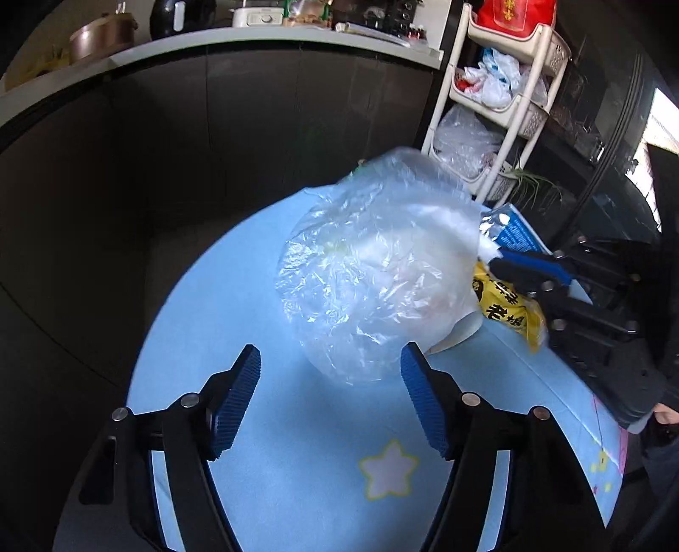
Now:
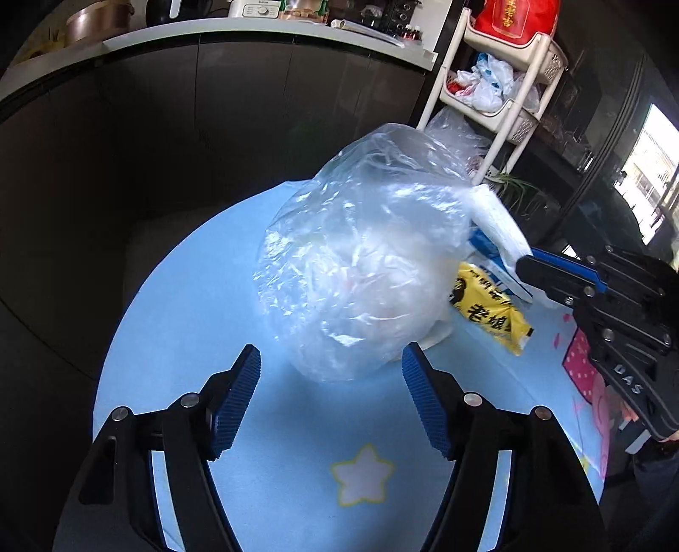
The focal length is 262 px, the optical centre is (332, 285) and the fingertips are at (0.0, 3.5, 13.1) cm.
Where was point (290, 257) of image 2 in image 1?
[313, 266]
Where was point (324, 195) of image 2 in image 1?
[345, 210]
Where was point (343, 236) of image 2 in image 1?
[370, 246]
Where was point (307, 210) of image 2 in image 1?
[331, 223]
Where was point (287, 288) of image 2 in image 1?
[311, 296]
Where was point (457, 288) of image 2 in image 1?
[475, 288]
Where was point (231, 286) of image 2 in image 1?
[254, 294]
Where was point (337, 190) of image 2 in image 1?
[361, 206]
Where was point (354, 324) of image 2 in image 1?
[387, 323]
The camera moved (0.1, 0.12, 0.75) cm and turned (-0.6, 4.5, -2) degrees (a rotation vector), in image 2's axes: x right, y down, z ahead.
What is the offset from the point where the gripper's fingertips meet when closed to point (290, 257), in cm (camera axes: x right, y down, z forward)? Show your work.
Match in image 1: (313, 266)
Lens distortion: small
Corrected for the turn = (313, 266) rotated by (0.6, -4.5, 2) degrees = (293, 262)
Disparity in y = 262 - 257 = 5 px, too small to triangulate
Estimated depth ~ 15.1 cm
Right of the camera = (x - centre x) * depth / focal length = (290 - 332) * 15.1 / 262 = -2.4 cm
Down from the camera = (y - centre y) * depth / focal length = (257 - 285) * 15.1 / 262 = -1.6 cm
From the fingertips = (right, down, depth) - fingertips = (-2.4, -1.6, 15.1) - (0.0, 3.5, 13.1) = (-2.4, -5.1, 2.0) cm
Between the fingers? no
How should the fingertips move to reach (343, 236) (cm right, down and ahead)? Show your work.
Match in image 1: (370, 246)
Lens distortion: small
Corrected for the turn = (370, 246) rotated by (0.6, -4.5, 2) degrees = (351, 245)
Disparity in y = 245 - 236 = 9 px, too small to triangulate
Estimated depth ~ 13.9 cm
Right of the camera = (x - centre x) * depth / focal length = (343 - 332) * 13.9 / 262 = 0.6 cm
Down from the camera = (y - centre y) * depth / focal length = (236 - 285) * 13.9 / 262 = -2.6 cm
From the fingertips = (right, down, depth) - fingertips = (0.6, -2.6, 13.9) - (0.0, 3.5, 13.1) = (0.6, -6.1, 0.8) cm
Between the fingers? no
